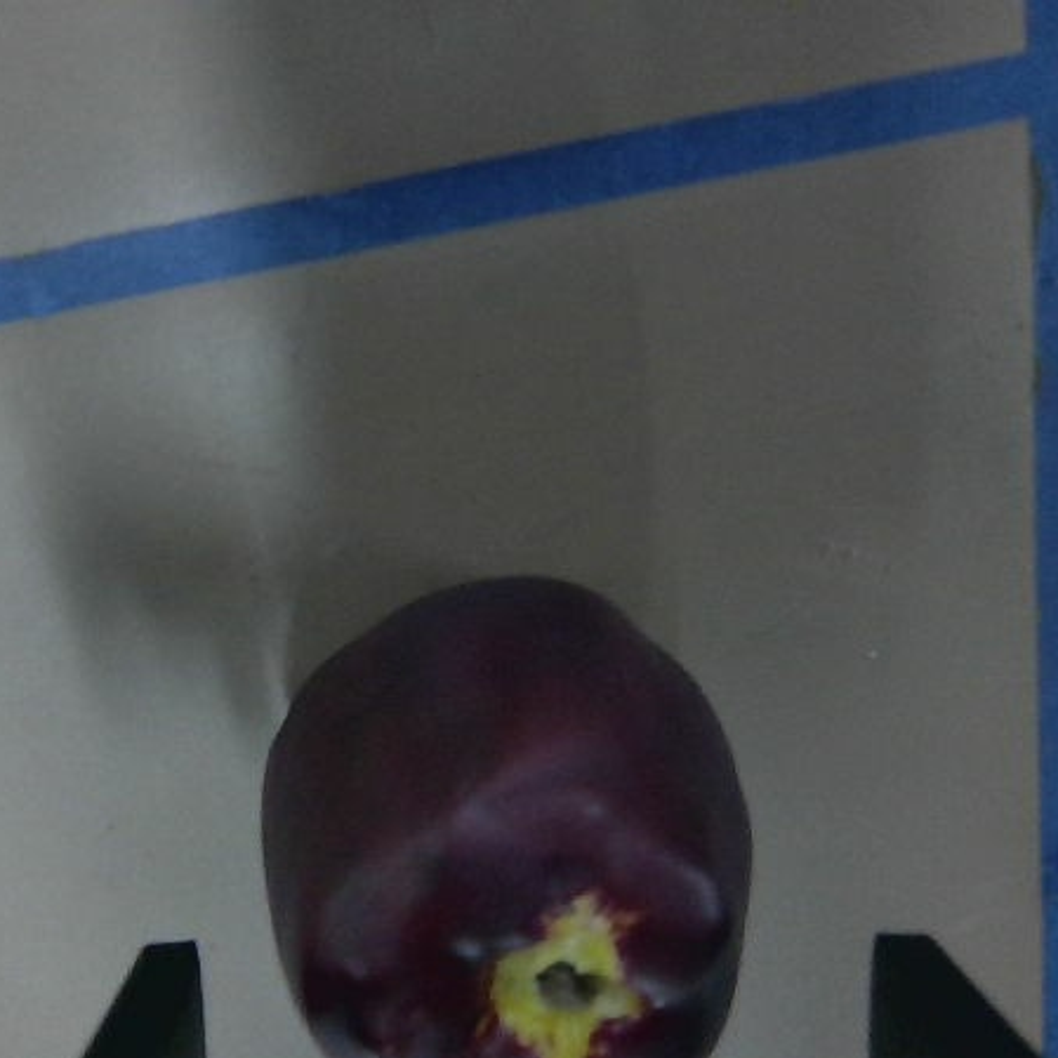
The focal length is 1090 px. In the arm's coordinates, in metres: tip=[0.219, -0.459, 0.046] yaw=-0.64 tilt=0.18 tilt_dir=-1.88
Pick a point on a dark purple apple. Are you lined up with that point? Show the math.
Dark purple apple: at (510, 825)
Spot straight below the gripper: (529, 961)
Offset right in the picture ≈ -0.006 m
Offset up in the picture ≈ 0.034 m
Picture right, in the arm's axes = (cos(yaw), sin(yaw)) = (cos(-0.64), sin(-0.64)) = (0.802, -0.597)
Picture up, in the arm's axes = (-sin(yaw), cos(yaw)) = (0.597, 0.802)
Move = offset right · picture right + offset up · picture up = -0.006 · (0.802, -0.597) + 0.034 · (0.597, 0.802) = (0.015, 0.031) m
New position = tip + move = (0.219, -0.459) + (0.015, 0.031) = (0.234, -0.428) m
Distance to move = √(0.015² + 0.031²) = 0.034 m
Lined up (within 0.02 m)? 0.034 ≥ 0.02, so no
